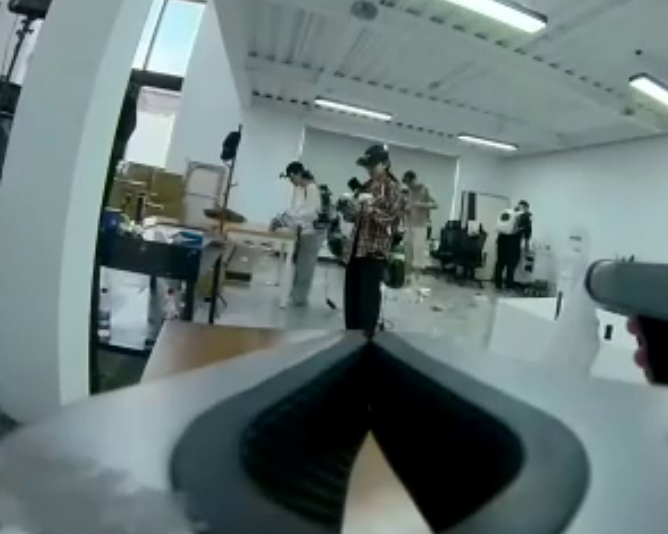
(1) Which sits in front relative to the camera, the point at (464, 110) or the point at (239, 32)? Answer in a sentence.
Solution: Of the point at (239, 32) and the point at (464, 110), the one nearer the lens is the point at (239, 32).
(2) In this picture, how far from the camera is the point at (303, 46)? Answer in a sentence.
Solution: From the viewpoint of this photo, the point at (303, 46) is 10.8 ft away.
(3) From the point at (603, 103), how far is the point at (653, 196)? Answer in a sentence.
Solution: The estimated distance from the point at (653, 196) to the point at (603, 103) is 5.5 ft.
